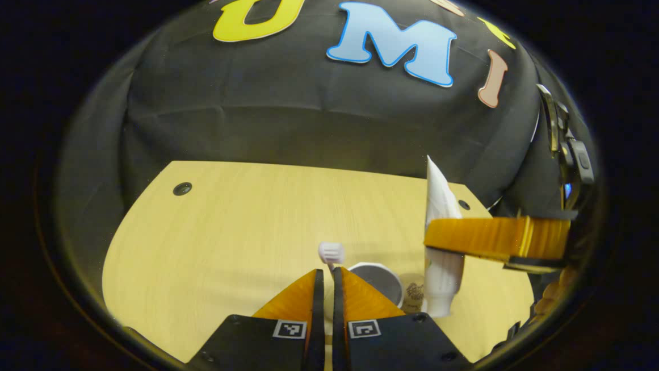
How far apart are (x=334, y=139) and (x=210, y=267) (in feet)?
1.508

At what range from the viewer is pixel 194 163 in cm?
45.2

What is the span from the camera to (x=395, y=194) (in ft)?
1.601

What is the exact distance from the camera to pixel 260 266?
0.800ft

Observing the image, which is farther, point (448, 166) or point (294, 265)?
point (448, 166)

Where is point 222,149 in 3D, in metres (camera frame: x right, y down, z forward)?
(-0.325, -0.131, 0.476)

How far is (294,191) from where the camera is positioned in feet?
1.391

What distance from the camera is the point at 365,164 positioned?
562 mm

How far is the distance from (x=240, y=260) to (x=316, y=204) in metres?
0.210

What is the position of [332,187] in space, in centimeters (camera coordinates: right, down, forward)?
(0.7, 0.5, 46.7)

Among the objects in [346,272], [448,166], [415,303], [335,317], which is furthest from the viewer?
[448,166]

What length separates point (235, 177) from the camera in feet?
1.413

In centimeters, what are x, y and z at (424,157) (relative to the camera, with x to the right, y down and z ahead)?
(32.9, -11.3, 56.4)

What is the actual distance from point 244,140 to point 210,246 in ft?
1.142

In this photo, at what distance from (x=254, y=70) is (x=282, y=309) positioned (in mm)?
534

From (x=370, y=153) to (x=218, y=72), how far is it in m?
0.536

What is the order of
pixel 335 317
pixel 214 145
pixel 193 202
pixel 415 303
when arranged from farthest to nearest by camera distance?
pixel 214 145 → pixel 193 202 → pixel 415 303 → pixel 335 317

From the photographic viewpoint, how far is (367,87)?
412mm

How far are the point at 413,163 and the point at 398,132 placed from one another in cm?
14.3

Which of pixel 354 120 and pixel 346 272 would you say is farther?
pixel 354 120

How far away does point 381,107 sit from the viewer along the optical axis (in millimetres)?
450

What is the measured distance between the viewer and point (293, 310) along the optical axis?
7.5 cm

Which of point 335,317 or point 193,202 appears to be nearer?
point 335,317
